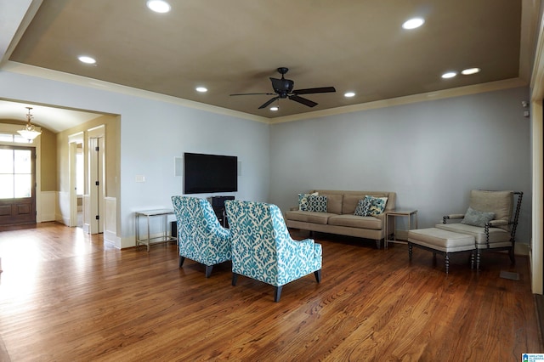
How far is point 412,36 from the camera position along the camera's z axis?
326 centimetres

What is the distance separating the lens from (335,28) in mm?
3088

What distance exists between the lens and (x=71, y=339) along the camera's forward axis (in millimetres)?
2314

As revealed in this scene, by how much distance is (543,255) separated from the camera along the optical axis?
3123mm

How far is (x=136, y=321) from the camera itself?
260 centimetres

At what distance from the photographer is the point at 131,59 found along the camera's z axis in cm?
388

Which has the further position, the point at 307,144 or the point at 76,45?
the point at 307,144

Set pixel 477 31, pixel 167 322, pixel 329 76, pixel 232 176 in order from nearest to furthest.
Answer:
pixel 167 322
pixel 477 31
pixel 329 76
pixel 232 176

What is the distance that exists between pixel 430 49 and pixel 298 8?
1.86 meters

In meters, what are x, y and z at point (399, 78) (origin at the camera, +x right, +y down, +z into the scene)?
(1.98, -1.58, 4.66)

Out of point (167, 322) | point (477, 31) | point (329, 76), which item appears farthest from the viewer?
point (329, 76)

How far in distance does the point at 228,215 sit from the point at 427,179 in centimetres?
404

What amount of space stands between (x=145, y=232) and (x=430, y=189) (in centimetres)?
528

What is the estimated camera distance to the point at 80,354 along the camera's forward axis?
211 centimetres

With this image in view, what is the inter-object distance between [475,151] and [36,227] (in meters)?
9.91

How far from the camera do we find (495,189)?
16.0ft

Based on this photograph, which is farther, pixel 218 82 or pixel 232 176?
pixel 232 176

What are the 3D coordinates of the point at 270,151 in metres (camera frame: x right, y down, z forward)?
(-0.03, -0.78, 8.00)

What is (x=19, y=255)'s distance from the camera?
480 cm

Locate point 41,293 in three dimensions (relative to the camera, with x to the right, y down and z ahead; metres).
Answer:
(-2.46, 1.20, 3.21)

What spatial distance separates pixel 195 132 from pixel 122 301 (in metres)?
3.94

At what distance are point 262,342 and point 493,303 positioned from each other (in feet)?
7.57

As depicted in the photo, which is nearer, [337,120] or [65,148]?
[337,120]
